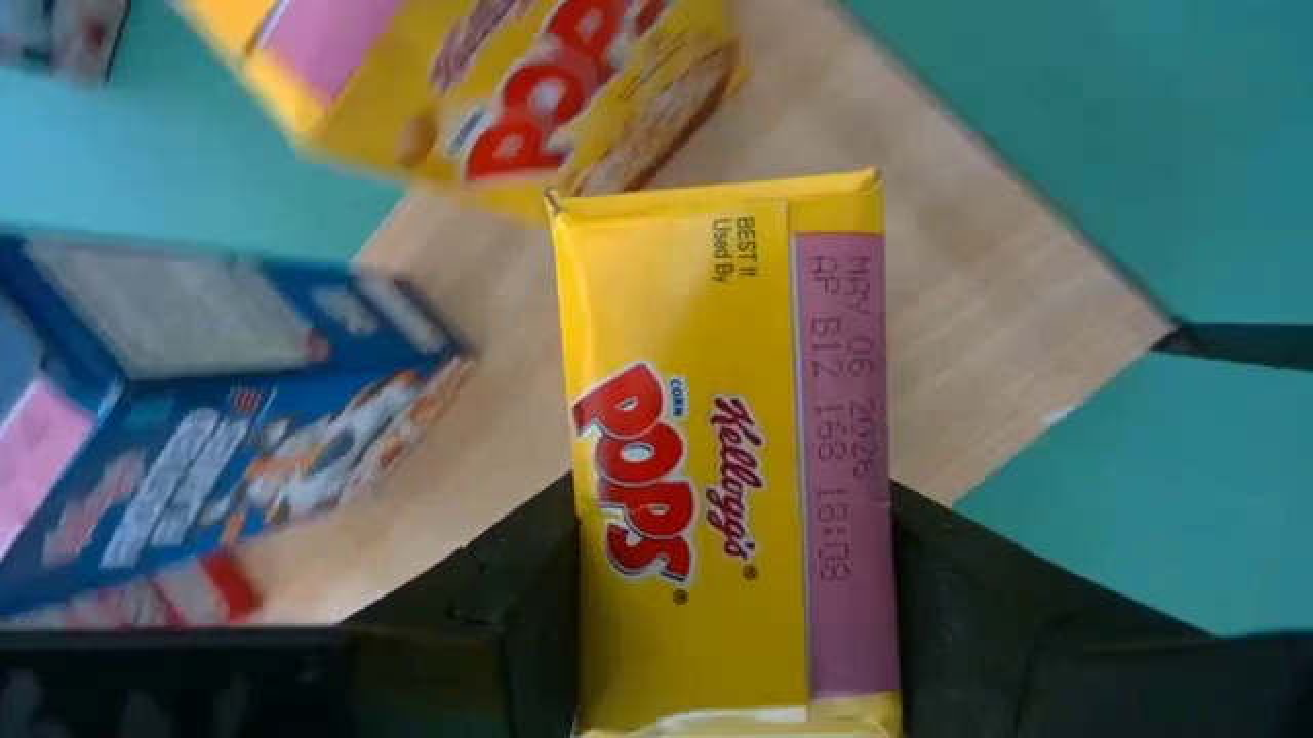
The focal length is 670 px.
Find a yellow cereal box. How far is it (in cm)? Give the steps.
Location: (723, 277)
Edge pixels: (574, 467), (886, 453)
Apparent span = √((886 - 574)² + (467 - 453)²) = 312 px
Actual span ≈ 3.7 cm
Depth = focal length · actual span / apparent span = 670 · 3.7 / 312 = 7.9 cm
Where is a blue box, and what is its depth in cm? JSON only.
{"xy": [226, 386], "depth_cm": 13.4}
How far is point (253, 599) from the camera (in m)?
0.259
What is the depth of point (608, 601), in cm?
7.9
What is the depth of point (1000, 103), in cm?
21.4
